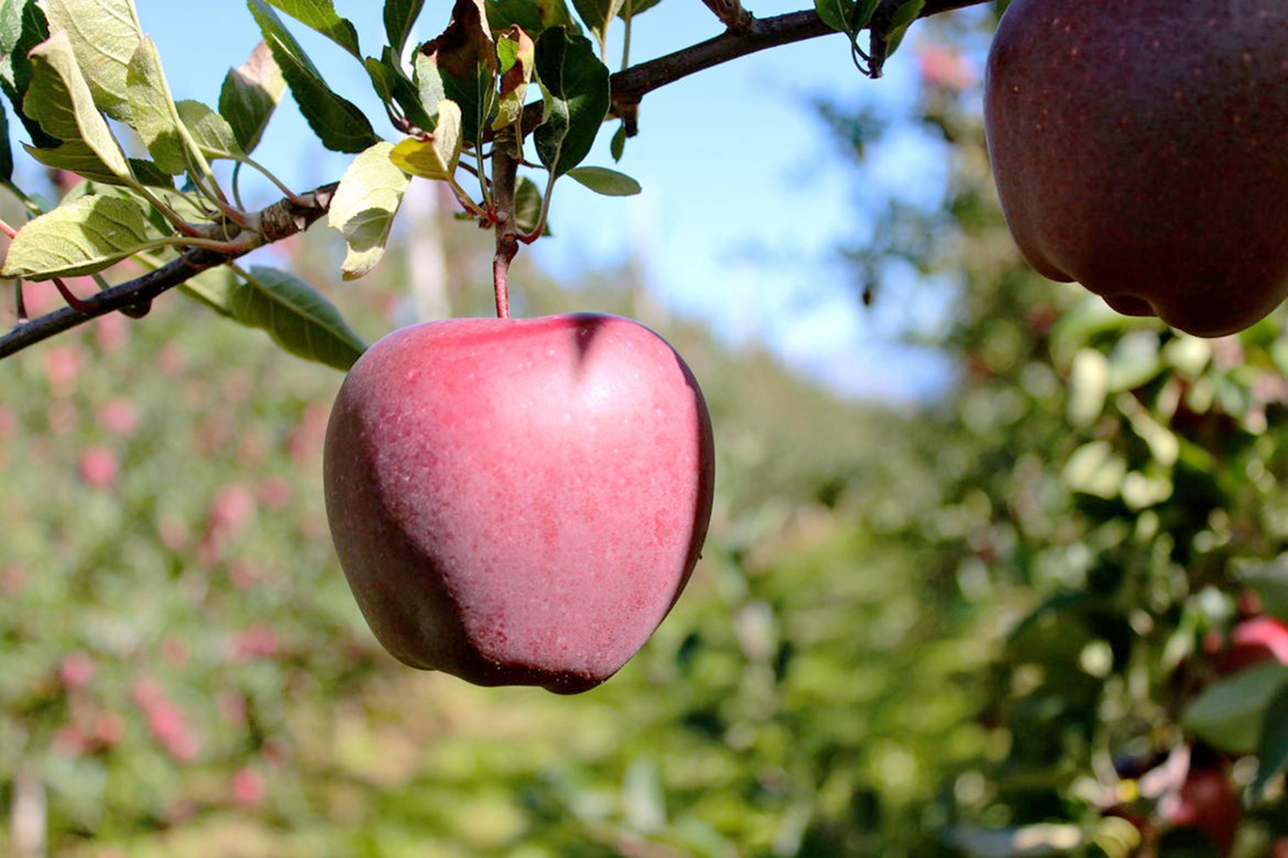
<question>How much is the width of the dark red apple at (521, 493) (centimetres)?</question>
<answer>~8.0 cm</answer>
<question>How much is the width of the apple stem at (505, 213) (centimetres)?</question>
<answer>~0.4 cm</answer>
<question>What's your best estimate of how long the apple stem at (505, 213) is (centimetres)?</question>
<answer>~3.9 cm</answer>
